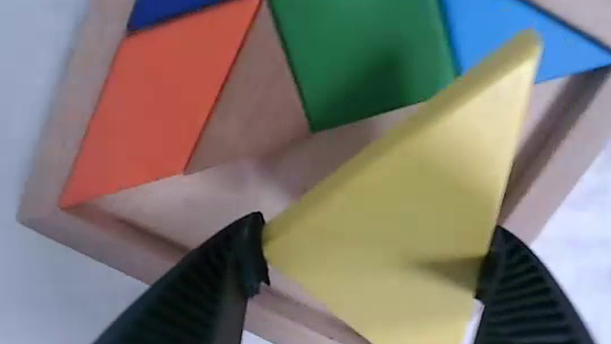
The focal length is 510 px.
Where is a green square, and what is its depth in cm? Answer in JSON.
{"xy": [360, 19], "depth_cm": 11.5}
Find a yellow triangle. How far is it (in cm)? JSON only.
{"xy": [385, 242], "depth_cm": 11.0}
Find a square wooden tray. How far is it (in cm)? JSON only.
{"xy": [134, 230], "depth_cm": 14.2}
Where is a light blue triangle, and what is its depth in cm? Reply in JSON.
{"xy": [484, 15], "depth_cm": 11.5}
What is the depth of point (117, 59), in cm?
12.5
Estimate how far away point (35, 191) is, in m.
0.140
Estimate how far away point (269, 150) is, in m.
0.132
